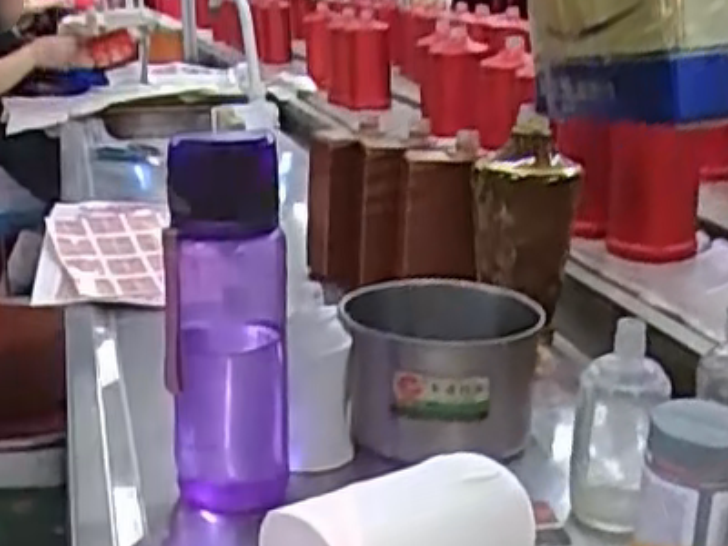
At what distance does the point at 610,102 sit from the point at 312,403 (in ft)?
1.065

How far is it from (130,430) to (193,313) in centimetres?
54.9

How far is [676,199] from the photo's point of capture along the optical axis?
3.992 feet

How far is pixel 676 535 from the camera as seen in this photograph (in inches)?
22.00

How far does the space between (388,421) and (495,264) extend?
30.6 cm

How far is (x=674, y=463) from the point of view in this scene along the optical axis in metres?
0.556

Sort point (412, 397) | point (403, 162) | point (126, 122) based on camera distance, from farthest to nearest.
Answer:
point (126, 122)
point (403, 162)
point (412, 397)

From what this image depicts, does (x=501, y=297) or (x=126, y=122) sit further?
(x=126, y=122)

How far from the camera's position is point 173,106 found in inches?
94.59

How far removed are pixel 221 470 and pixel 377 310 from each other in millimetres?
180

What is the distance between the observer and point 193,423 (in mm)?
691

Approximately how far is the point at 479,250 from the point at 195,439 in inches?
16.39

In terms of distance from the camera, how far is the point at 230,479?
70.6 centimetres

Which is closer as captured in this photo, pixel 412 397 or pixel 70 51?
pixel 412 397

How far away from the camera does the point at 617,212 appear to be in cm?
123.1

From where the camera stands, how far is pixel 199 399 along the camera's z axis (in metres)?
0.681

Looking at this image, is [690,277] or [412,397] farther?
[690,277]

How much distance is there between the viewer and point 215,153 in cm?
65.0

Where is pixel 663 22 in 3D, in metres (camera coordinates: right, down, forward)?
(0.121, -0.102, 0.460)

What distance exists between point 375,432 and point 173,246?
20.1 cm

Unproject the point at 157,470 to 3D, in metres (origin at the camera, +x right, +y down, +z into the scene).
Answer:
(-0.230, 0.220, 1.229)

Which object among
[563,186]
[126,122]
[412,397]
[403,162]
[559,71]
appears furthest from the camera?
[126,122]

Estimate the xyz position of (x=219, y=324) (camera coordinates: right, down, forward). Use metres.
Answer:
(-0.091, 0.033, 0.696)
